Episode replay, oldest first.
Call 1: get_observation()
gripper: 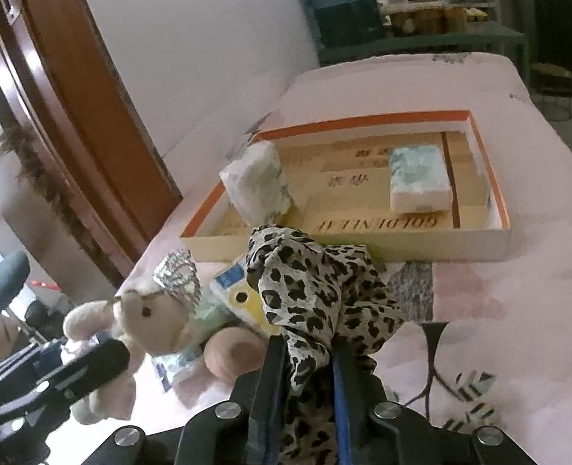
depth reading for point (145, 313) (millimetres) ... 150
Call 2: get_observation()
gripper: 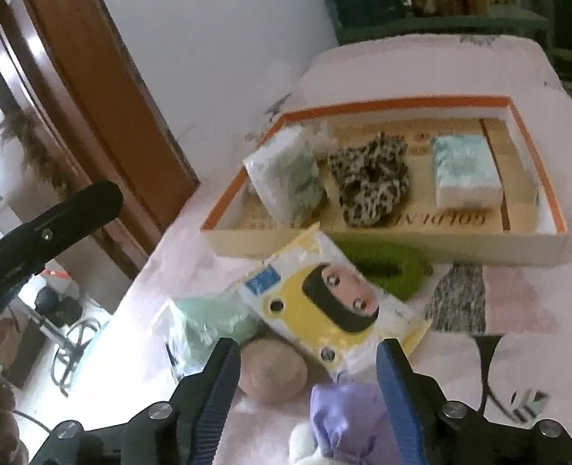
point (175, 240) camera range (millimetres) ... 364
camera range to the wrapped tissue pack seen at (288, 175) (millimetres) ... 264
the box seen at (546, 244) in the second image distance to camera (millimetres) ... 172
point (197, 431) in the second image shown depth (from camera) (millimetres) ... 69
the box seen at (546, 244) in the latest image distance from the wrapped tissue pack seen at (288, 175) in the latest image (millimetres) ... 201
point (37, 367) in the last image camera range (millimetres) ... 1074
